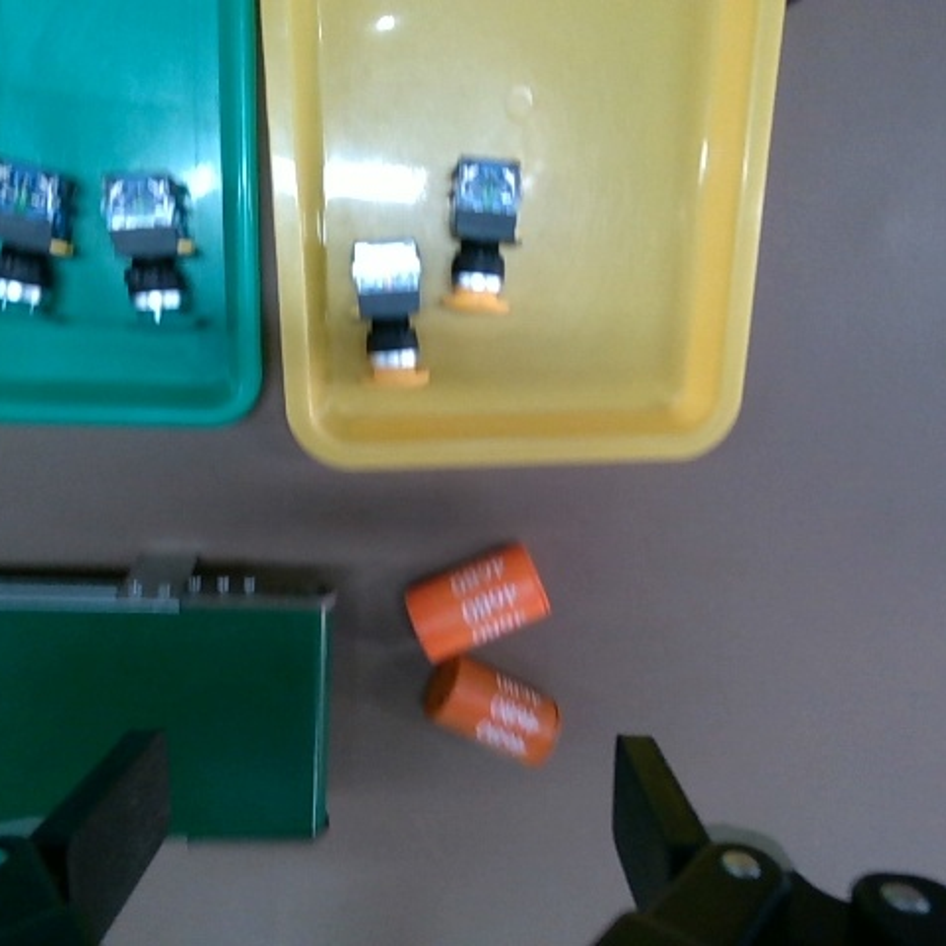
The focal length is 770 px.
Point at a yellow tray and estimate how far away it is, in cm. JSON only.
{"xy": [629, 107], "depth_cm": 42.1}
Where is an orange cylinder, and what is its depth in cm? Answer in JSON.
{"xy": [489, 596], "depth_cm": 46.6}
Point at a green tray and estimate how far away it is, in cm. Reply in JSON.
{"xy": [85, 89], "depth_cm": 39.1}
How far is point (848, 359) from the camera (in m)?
0.479
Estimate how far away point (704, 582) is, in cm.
51.4
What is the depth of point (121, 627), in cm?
40.1
